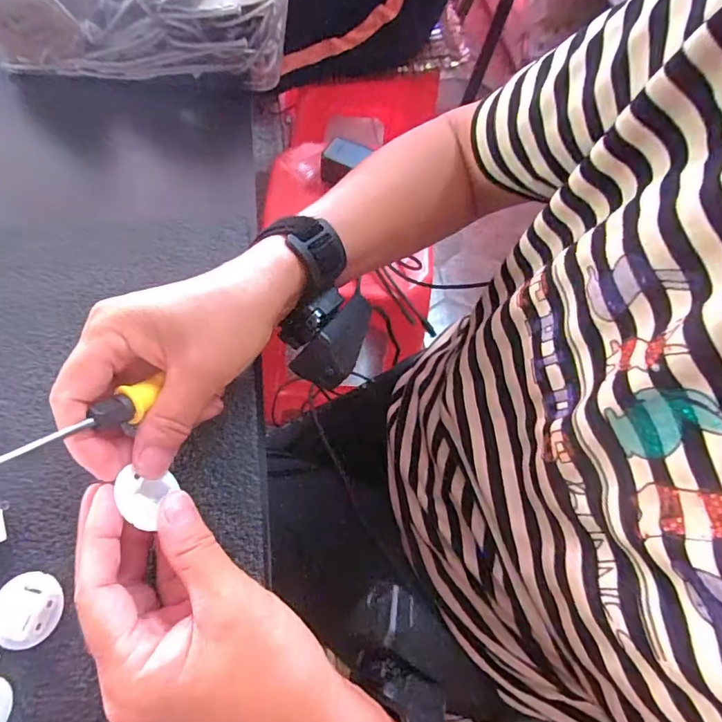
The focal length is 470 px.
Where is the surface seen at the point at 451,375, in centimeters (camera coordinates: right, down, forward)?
(6.2, 1.0, 34.9)

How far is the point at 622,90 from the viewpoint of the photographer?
0.249 metres

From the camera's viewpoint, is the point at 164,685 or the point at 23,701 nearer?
the point at 164,685

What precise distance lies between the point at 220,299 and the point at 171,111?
0.309 metres

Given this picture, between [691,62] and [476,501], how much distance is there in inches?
10.00

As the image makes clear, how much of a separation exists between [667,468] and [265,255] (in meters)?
0.213

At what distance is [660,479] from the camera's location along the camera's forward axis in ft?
0.750

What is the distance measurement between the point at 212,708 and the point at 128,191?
1.582ft

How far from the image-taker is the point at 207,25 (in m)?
0.357

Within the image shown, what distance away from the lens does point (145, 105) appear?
41.6cm

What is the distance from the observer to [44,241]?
465 mm

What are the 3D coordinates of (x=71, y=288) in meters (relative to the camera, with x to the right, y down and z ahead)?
(-0.194, -0.049, 0.294)

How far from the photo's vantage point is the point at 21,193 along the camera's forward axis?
0.431m

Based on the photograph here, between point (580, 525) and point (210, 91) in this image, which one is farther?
point (210, 91)

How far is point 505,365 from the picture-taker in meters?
0.309

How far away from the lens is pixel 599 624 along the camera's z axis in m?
0.241

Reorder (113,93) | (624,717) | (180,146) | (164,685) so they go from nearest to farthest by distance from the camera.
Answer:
1. (164,685)
2. (624,717)
3. (113,93)
4. (180,146)

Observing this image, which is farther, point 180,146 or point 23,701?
point 180,146

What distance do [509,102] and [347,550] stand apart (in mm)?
357

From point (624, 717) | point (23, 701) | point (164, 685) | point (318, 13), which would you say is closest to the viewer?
point (164, 685)

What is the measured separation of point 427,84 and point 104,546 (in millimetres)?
985

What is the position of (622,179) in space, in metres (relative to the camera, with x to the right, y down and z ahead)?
(0.129, -0.091, 0.253)

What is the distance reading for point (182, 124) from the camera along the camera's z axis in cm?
43.9
